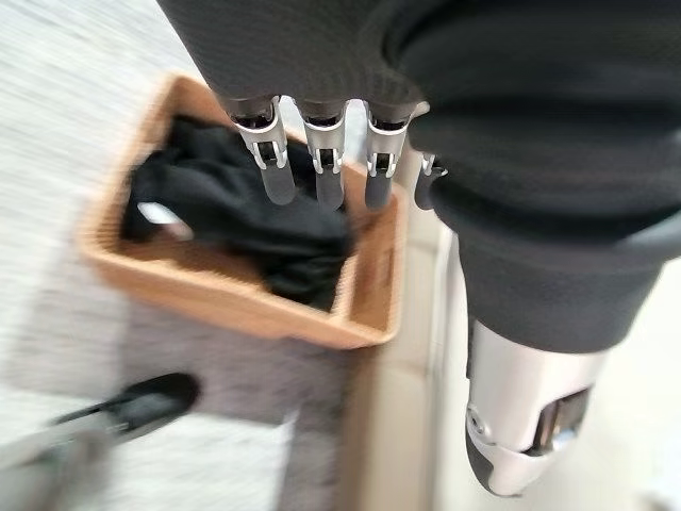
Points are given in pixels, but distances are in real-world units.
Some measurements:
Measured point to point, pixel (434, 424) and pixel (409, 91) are 439 mm apart.
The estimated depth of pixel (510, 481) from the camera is 83 mm.
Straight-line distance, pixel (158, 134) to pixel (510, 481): 510 mm.
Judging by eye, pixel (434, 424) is 433 mm from the camera.
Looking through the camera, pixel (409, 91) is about 78 mm away.
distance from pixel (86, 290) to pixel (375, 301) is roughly 441 mm
